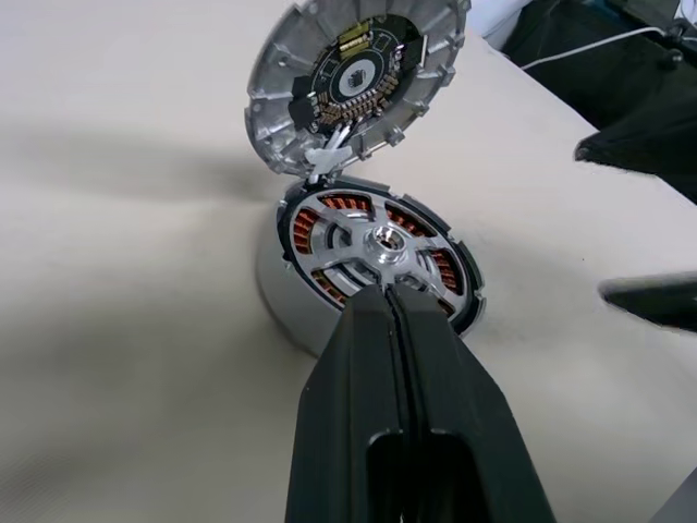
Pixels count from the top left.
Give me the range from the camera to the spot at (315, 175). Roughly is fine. 18 cm
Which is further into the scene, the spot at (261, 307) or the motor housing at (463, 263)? the motor housing at (463, 263)
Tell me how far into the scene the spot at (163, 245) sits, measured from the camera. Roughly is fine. 17 cm
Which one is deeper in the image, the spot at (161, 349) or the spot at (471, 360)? the spot at (161, 349)
